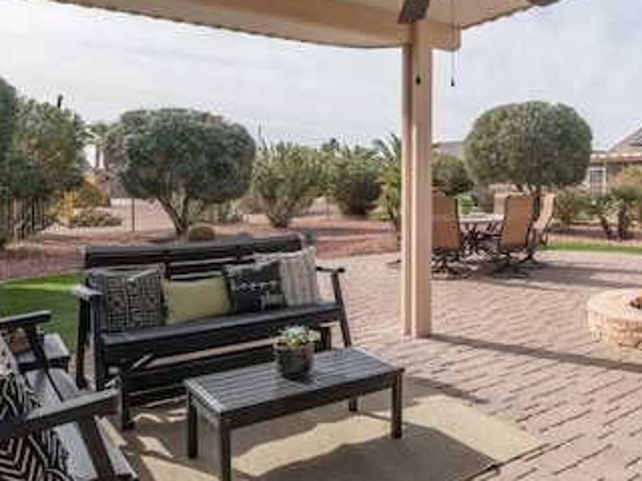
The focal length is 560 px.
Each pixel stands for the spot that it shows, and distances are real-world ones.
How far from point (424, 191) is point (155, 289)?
9.12ft

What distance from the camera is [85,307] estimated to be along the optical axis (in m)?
4.47

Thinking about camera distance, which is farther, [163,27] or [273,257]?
[163,27]

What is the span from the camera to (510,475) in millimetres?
2991

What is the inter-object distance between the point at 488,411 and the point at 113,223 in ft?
48.4

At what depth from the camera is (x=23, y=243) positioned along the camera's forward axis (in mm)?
13094

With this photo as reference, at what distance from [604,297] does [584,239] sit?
350 inches

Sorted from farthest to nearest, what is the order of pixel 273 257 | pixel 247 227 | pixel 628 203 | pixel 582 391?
pixel 247 227 → pixel 628 203 → pixel 273 257 → pixel 582 391

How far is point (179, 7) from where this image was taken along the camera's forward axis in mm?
5072

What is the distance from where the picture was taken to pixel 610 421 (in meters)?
3.53

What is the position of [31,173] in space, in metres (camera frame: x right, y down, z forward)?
(-5.82, -1.46, 12.38)

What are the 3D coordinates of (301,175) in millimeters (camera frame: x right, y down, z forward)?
(-447, -1857, 15715)

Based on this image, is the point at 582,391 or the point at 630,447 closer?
the point at 630,447

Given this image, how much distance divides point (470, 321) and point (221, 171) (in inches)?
359

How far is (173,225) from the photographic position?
51.0 ft

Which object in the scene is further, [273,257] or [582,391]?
[273,257]

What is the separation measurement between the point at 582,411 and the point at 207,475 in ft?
7.78

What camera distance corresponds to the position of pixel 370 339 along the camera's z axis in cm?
574

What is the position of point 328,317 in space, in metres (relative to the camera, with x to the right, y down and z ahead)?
(0.09, 0.60, 4.64)

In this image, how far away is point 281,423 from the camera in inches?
151

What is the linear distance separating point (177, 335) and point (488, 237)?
7620 millimetres

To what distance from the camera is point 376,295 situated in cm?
791

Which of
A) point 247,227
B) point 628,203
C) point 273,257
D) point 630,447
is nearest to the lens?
point 630,447
